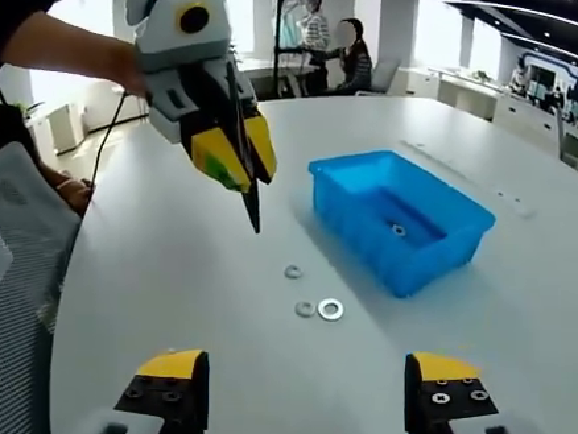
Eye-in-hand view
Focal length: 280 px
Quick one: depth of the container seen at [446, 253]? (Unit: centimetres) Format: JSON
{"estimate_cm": 19.2}
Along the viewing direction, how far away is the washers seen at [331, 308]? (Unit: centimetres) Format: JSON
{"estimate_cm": 20.2}
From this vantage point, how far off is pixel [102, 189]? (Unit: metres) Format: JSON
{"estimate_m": 0.380}
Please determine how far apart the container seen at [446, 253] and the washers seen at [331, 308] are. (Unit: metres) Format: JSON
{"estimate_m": 0.100}
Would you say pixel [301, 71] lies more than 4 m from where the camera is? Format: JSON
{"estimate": false}
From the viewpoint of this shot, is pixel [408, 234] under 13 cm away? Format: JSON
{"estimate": false}
